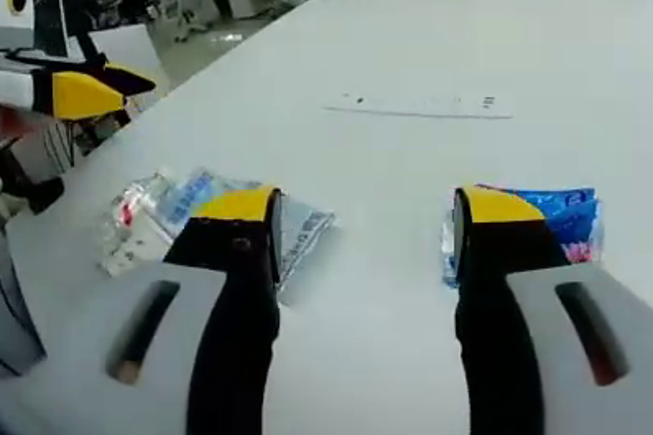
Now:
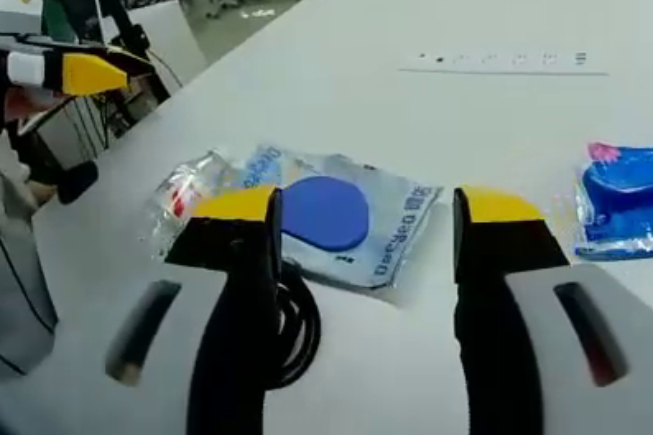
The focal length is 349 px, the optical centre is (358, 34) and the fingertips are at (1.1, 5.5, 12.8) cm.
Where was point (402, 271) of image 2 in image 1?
[290, 278]
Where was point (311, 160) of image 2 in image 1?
[236, 185]
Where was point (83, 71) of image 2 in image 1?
[74, 92]
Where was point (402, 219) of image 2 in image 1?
[297, 238]
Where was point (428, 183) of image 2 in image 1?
[322, 209]
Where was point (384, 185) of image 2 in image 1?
[289, 209]
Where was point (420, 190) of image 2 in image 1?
[315, 214]
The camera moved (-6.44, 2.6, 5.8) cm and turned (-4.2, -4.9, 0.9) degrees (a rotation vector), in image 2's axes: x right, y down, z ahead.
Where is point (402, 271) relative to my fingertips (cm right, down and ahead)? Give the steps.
In image 1: (290, 278)
Lens distortion: too large to triangulate
Estimated depth ≈ 22.1 cm
Right of the camera ≈ 3.3 cm
Down from the camera ≈ 18.2 cm
From the fingertips = (right, down, depth) - fingertips = (3.3, 18.2, 22.1) - (1.1, 5.5, 12.8) = (2.2, 12.7, 9.3) cm
Is that point where the fingertips would close? no
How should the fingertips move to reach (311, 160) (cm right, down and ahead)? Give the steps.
In image 1: (236, 185)
Lens distortion: too large to triangulate
Estimated depth ≈ 35.5 cm
Right of the camera ≈ -5.1 cm
Down from the camera ≈ 13.6 cm
From the fingertips = (right, down, depth) - fingertips = (-5.1, 13.6, 35.5) - (1.1, 5.5, 12.8) = (-6.2, 8.1, 22.7) cm
Is that point where the fingertips would close? no
